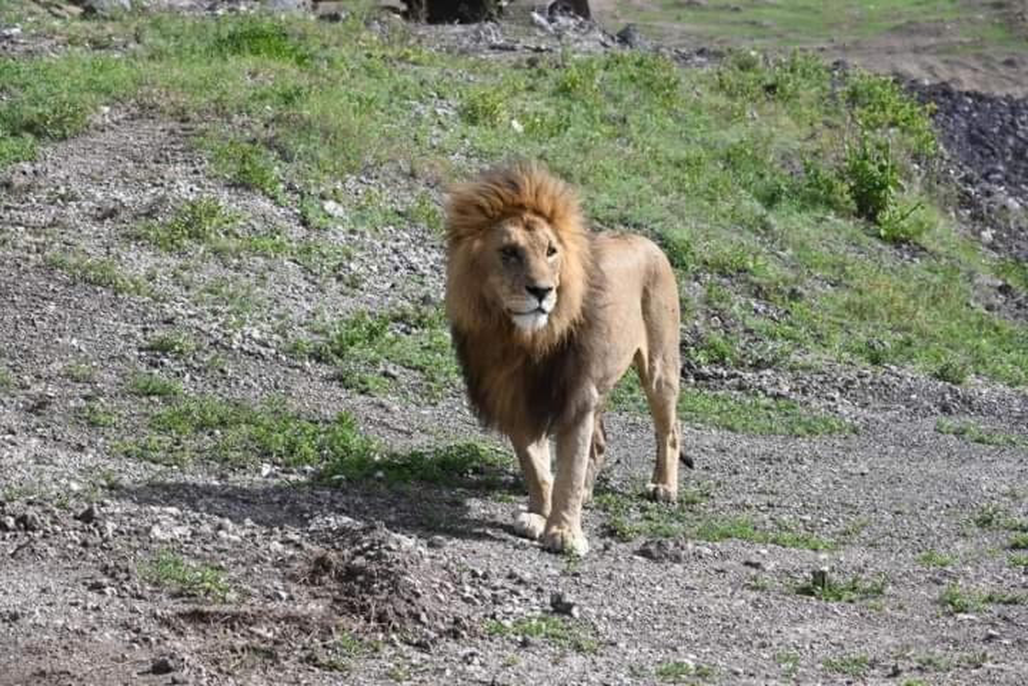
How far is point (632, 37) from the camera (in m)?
23.578
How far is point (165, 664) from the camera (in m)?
6.879
